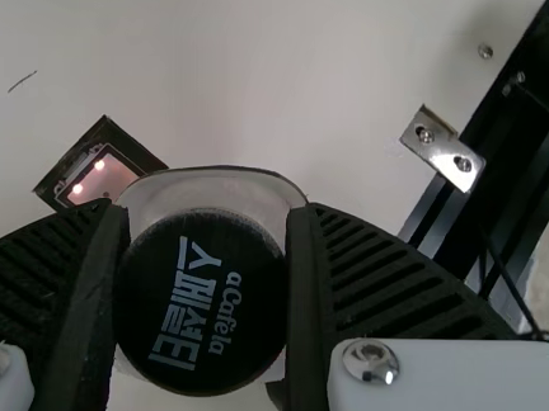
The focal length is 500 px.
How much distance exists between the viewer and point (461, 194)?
409mm

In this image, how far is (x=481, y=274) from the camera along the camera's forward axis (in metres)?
0.41

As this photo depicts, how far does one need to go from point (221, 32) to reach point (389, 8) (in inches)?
5.69

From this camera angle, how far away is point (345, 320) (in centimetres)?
8.6

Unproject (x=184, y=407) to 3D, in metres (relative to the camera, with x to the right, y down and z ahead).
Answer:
(-0.059, 0.132, 0.330)

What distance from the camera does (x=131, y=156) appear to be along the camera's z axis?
0.34 m

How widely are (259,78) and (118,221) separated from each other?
10.87 inches

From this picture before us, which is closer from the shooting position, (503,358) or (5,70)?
(503,358)

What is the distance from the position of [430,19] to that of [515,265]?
0.703ft

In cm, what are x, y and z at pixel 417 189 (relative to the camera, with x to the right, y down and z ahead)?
(11.1, -1.3, 39.4)

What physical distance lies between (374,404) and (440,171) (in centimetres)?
36.1

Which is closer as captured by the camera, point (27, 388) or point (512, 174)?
point (27, 388)

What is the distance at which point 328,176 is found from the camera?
0.38 m

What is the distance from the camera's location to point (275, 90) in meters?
0.37

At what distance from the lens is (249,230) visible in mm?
109

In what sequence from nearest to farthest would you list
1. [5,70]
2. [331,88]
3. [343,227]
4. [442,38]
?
1. [343,227]
2. [5,70]
3. [331,88]
4. [442,38]

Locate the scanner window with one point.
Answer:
(103, 176)

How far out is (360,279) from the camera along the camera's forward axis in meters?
0.10
